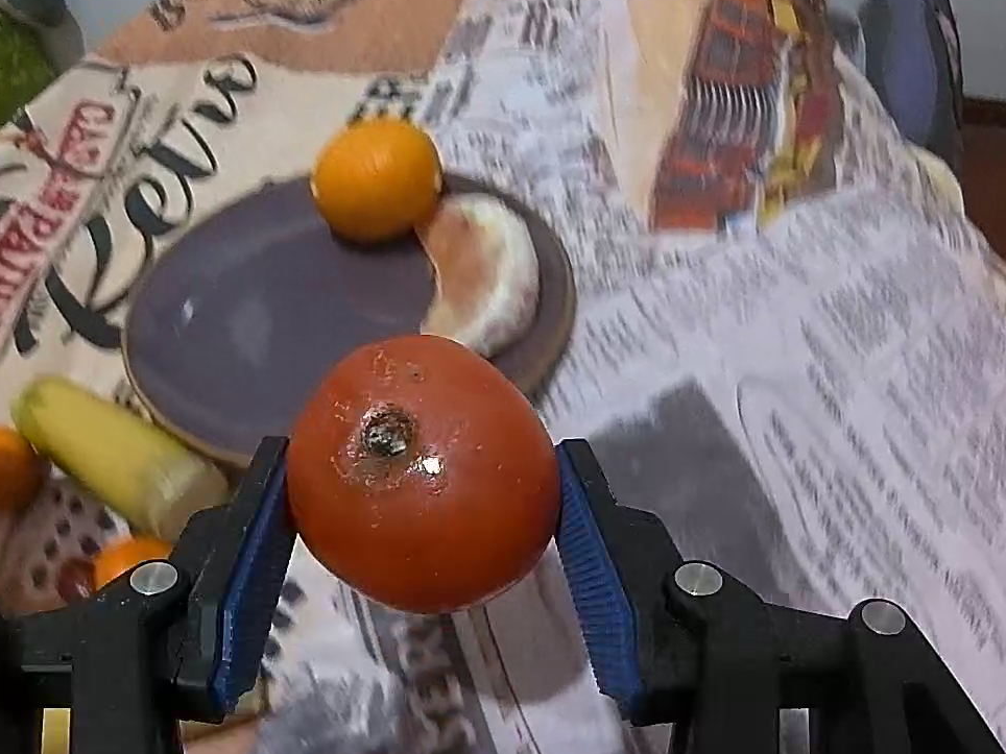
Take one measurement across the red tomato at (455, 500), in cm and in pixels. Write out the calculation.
True size ≈ 4.7 cm
Edge pixels: (313, 396), (538, 561)
Size in the image = √((538 - 313)² + (561 - 396)²) = 279 px
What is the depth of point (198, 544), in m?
0.09
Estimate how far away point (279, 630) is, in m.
0.19
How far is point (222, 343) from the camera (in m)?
0.27
